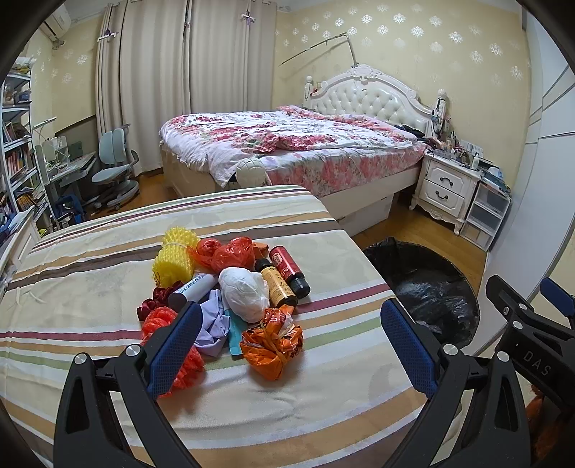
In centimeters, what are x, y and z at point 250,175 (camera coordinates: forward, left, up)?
(61.8, 11.7, 19.4)

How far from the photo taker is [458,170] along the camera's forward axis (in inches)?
51.69

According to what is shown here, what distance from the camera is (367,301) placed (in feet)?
0.781

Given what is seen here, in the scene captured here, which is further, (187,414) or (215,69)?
(215,69)

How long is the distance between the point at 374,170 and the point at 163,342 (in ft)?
4.144

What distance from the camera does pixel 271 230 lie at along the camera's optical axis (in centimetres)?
34.3

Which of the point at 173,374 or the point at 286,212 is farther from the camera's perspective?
the point at 286,212

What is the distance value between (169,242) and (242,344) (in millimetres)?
157

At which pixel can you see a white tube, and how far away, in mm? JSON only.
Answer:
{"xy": [192, 289], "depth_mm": 193}

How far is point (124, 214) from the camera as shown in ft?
1.262

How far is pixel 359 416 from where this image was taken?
0.438 feet

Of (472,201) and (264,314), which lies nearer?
(264,314)

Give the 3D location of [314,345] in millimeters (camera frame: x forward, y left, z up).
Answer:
(191, -23, -98)

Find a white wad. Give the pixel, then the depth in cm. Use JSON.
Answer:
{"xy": [244, 293], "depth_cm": 19.0}

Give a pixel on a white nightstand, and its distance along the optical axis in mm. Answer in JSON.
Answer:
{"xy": [449, 185], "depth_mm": 1424}

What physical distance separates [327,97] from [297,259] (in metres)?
2.849

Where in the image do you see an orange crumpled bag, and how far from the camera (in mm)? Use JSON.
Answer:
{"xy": [271, 343], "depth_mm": 163}

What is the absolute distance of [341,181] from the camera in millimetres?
988

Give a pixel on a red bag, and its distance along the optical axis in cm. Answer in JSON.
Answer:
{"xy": [230, 253], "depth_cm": 22.9}

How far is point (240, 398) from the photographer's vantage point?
5.72 inches

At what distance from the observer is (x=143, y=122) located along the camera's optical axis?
1941 millimetres

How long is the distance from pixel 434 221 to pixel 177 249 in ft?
6.687

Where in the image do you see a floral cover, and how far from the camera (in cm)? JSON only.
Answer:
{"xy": [287, 143], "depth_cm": 77.9}
